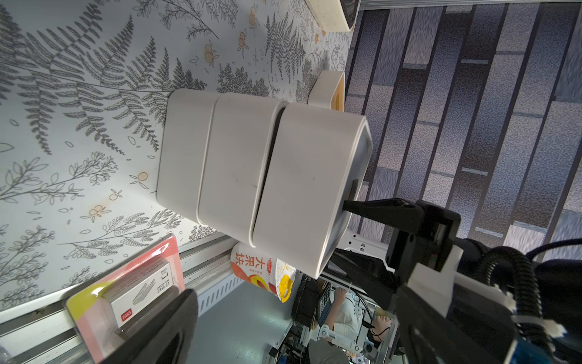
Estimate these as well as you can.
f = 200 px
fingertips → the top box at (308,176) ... 7cm
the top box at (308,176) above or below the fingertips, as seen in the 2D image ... above
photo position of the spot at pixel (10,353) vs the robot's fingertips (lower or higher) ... lower
